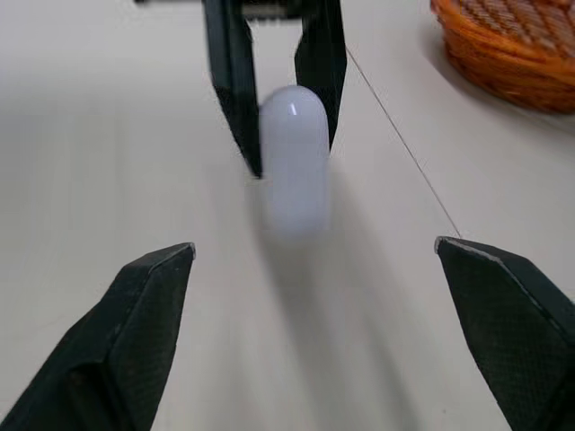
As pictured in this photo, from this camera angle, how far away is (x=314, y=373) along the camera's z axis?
7.80 inches

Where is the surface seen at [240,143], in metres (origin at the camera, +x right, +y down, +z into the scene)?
(-0.017, -0.025, 0.120)

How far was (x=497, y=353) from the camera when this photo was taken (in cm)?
7.5

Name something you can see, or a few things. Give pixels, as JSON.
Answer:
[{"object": "case", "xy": [294, 162]}]

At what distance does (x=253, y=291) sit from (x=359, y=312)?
0.07 metres

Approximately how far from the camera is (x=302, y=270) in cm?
23.8

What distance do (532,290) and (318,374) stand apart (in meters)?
0.15

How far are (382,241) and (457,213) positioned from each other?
0.275 feet

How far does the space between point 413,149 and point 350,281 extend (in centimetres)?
17.3

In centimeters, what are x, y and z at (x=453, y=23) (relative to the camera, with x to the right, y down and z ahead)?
(18.9, -22.5, 40.4)

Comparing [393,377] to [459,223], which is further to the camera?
[459,223]

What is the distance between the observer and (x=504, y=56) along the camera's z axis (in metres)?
0.37

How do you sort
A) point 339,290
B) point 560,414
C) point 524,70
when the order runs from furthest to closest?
point 524,70, point 339,290, point 560,414

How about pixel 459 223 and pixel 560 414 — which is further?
pixel 459 223

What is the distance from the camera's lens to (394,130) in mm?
359

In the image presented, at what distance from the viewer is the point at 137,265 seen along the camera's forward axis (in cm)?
7.7

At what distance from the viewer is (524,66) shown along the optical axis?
14.43 inches

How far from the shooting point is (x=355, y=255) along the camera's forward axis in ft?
0.83
